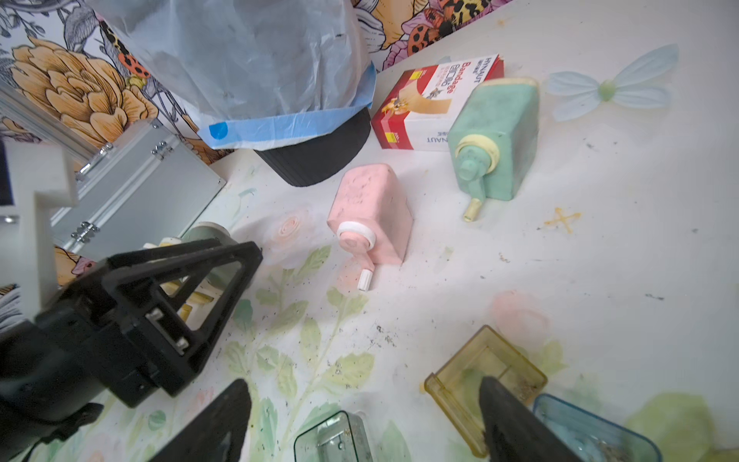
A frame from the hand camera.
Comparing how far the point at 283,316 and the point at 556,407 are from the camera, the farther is the point at 283,316.
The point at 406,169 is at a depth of thirty-four centimetres.
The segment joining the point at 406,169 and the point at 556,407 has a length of twenty-six centimetres.
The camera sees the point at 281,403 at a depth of twenty-five centimetres.
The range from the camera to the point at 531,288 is twenty centimetres.
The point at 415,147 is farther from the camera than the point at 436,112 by five centimetres.
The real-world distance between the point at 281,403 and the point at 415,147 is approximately thirty-one centimetres.
